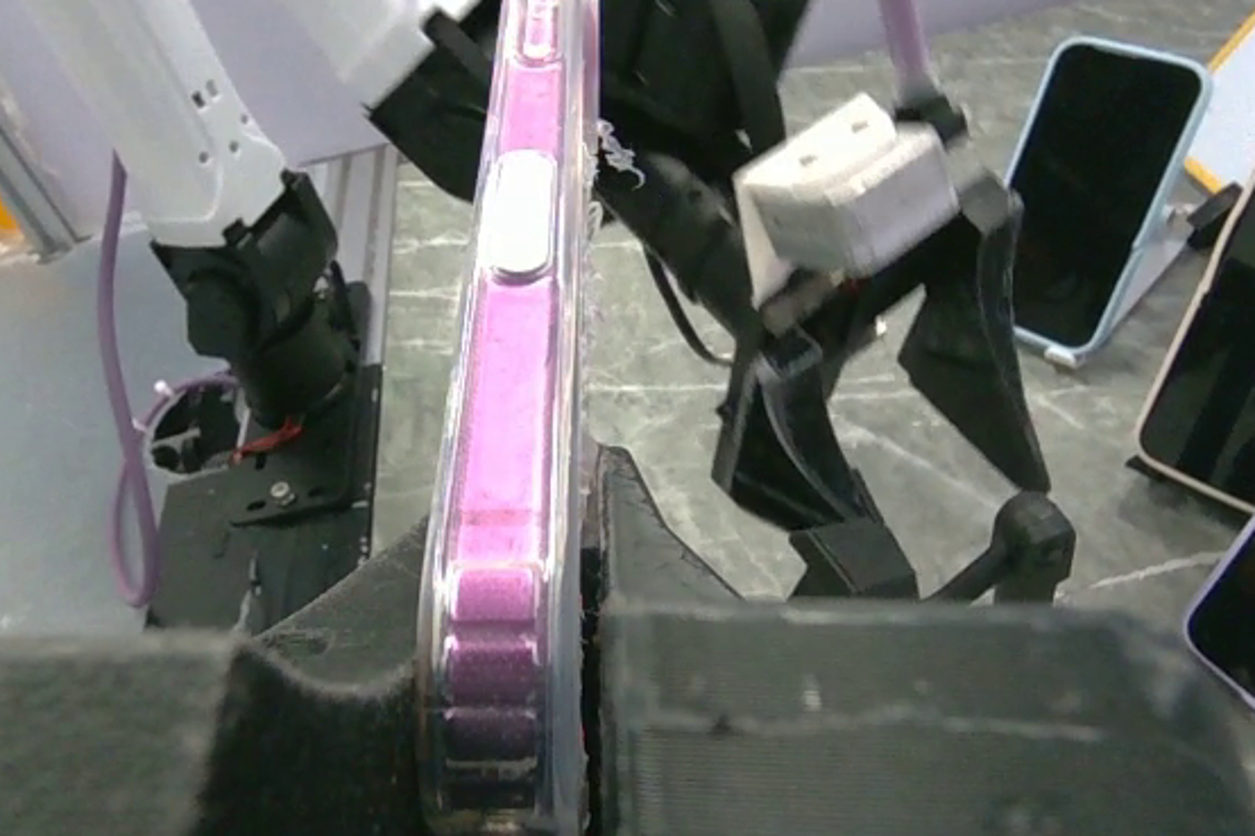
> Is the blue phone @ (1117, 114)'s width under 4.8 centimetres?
no
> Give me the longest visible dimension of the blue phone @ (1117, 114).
I'd say 15 centimetres.
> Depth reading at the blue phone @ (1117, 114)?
48 centimetres or so.
